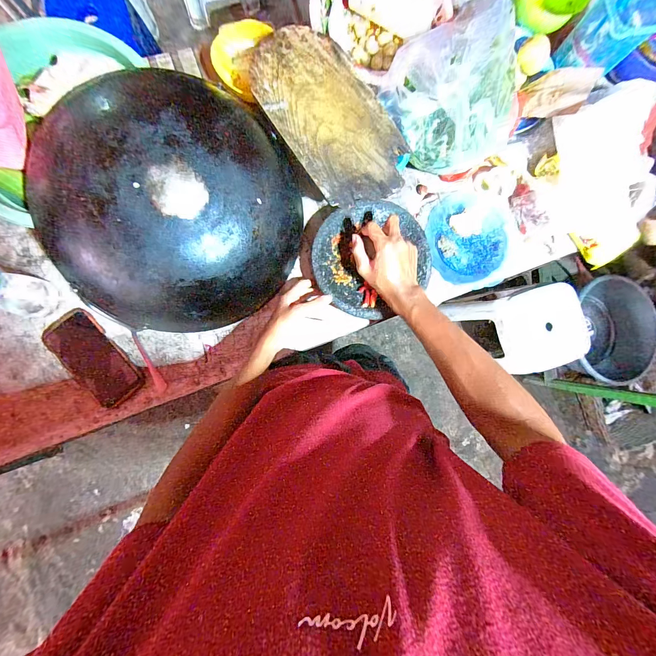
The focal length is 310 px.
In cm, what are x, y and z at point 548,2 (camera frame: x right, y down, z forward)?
(45.1, -66.5, 63.4)

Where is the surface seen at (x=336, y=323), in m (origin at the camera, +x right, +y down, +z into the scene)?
(0.017, -0.008, 0.593)

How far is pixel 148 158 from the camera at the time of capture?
38.0 cm

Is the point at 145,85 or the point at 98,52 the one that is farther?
the point at 98,52

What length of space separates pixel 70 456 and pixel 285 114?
1.497m

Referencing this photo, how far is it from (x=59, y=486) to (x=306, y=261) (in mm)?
1450

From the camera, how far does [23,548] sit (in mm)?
1223

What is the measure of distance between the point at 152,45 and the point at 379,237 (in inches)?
53.77

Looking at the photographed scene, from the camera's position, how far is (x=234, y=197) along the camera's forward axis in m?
0.423

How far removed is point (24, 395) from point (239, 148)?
52.8 cm

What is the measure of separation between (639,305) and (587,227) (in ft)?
3.557

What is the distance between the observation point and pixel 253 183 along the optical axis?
43.5 centimetres

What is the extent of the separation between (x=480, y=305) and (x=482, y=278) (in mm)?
657

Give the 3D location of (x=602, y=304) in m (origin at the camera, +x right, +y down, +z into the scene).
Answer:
(1.236, -0.105, 1.399)

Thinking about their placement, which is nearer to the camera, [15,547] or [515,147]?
[515,147]

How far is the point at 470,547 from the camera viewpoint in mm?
179

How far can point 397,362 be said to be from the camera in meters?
1.459

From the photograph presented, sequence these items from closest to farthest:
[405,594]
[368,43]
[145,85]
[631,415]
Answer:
[405,594] < [145,85] < [368,43] < [631,415]

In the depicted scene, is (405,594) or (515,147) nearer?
(405,594)

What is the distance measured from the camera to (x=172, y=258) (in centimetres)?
41.1

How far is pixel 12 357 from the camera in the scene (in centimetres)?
51.4

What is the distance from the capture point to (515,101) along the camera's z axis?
1.720ft

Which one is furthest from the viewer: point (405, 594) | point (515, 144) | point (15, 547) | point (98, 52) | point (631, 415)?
point (631, 415)
